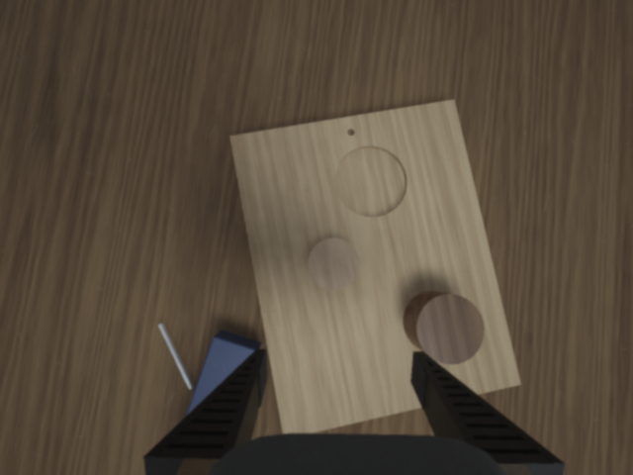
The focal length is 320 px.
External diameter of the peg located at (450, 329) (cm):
4 centimeters
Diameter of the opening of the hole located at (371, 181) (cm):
5 centimeters
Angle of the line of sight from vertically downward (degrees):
6°
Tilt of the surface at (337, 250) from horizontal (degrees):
0°
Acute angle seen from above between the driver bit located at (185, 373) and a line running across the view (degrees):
63°
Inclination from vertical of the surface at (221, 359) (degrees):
90°
